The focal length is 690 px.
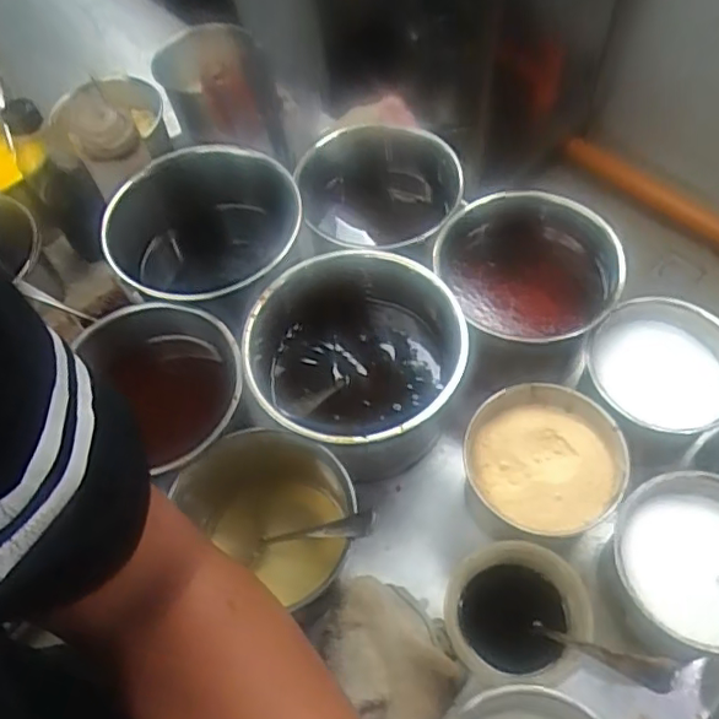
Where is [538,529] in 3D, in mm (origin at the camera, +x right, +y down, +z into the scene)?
(134, 128, 522)

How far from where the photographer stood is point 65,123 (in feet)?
2.19

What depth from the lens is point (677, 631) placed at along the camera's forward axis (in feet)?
1.55

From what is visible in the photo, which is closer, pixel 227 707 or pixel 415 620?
pixel 227 707

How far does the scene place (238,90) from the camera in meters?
0.73

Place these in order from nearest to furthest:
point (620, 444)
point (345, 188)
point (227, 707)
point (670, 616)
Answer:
point (227, 707)
point (670, 616)
point (620, 444)
point (345, 188)

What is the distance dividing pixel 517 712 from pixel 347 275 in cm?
37.4

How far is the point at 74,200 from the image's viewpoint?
72.3 centimetres

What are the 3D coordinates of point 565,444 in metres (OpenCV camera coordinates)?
(0.162, 0.067, 0.547)

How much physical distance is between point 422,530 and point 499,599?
112 millimetres

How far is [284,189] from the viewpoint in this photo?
0.67m

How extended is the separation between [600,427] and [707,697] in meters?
0.21

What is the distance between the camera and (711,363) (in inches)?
23.32

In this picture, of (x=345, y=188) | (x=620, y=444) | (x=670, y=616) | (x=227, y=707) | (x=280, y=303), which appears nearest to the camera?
(x=227, y=707)

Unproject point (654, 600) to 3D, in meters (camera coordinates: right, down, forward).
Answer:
(0.205, 0.168, 0.483)

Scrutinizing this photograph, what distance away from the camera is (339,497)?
598mm

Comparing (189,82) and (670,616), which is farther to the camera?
(189,82)

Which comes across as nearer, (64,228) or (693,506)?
(693,506)

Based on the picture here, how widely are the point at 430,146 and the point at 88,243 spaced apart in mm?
377

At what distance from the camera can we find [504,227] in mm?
630

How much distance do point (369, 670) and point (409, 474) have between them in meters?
0.18

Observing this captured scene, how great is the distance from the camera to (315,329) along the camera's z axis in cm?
64.1

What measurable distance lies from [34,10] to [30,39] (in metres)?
0.05
